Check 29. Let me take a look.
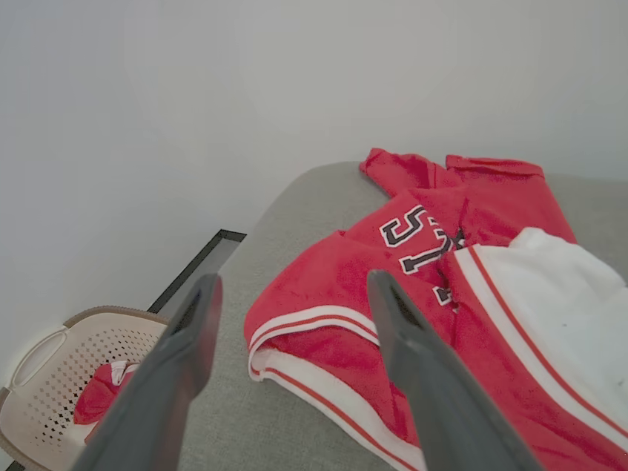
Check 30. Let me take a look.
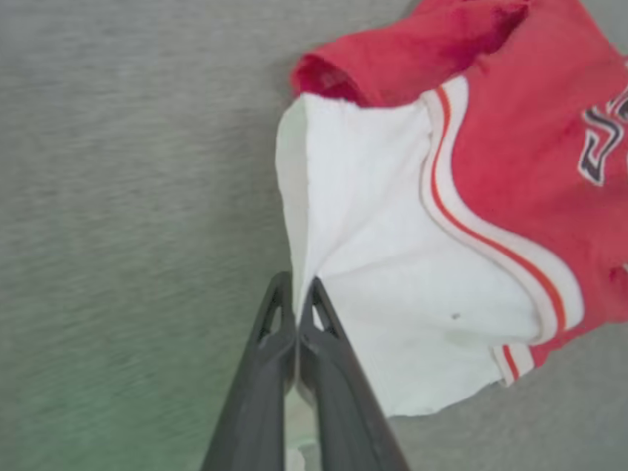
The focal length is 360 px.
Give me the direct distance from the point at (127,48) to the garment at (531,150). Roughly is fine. 180mm.
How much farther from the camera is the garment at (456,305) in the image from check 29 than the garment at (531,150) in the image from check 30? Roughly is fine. 87mm.
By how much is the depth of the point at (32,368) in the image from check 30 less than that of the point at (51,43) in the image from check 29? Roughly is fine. 401mm.
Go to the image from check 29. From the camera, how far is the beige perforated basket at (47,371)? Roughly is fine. 596mm.
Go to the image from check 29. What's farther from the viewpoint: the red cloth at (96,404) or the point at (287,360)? The red cloth at (96,404).
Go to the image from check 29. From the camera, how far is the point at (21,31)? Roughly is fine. 467mm.
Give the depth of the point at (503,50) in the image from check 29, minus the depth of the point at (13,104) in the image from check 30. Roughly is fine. 372mm.
